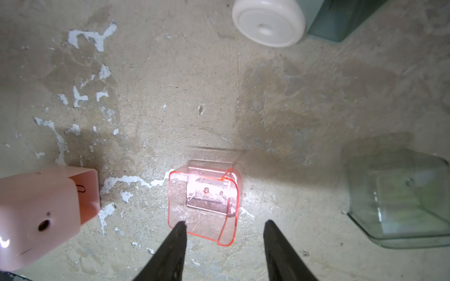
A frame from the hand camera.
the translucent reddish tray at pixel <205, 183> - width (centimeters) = 7.5
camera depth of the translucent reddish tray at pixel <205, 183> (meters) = 0.161
